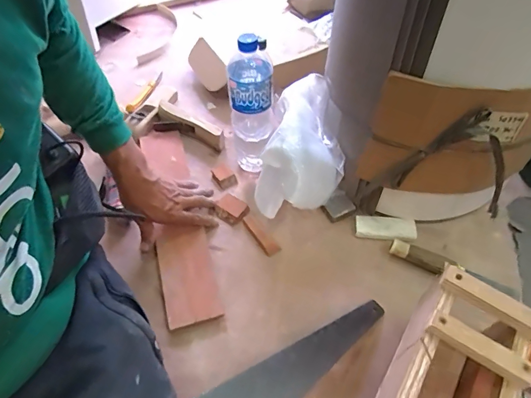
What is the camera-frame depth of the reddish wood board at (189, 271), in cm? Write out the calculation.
Edge pixels: (177, 226), (196, 323)
Physical size across the line of sight: about 16.2 cm
Apparent size = sqrt((196 - 177)^2 + (323 - 226)^2) = 99 px
Focal length: about 370 px
Distance = focal length * physical size / apparent size = 370 * 16.2 / 99 = 60.5 cm
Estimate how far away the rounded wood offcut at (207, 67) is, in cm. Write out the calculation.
Edge pixels: (193, 46), (224, 86)
Physical size across the line of sight: about 12.2 cm
Apparent size = sqrt((224 - 193)^2 + (86 - 46)^2) = 51 px
Distance = focal length * physical size / apparent size = 370 * 12.2 / 51 = 88.5 cm
